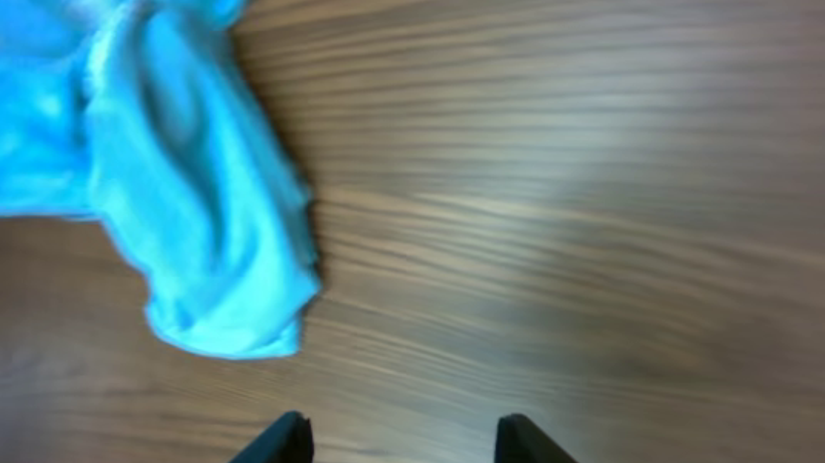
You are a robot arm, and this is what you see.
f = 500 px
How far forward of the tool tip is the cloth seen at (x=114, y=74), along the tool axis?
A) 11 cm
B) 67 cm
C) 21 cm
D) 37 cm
C

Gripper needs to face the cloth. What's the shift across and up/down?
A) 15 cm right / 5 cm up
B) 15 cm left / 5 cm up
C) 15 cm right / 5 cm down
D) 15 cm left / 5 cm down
B

